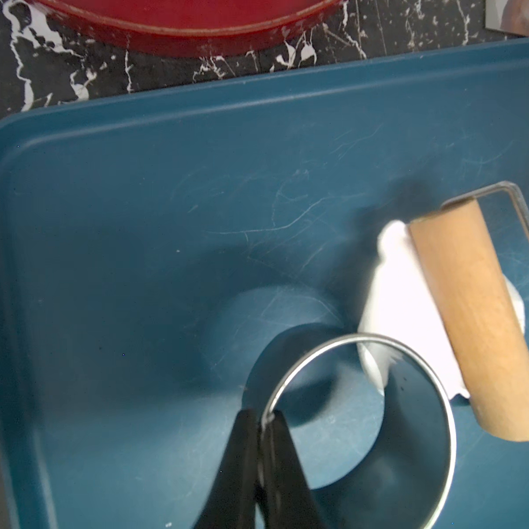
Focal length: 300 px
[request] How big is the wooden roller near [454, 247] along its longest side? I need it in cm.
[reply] About 10.2 cm
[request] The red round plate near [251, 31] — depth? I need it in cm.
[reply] About 14.1 cm
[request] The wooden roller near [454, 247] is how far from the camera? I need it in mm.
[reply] About 130 mm
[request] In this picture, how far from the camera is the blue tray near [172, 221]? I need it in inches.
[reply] About 6.0 in
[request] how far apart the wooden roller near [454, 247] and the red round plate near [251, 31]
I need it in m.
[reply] About 0.132 m
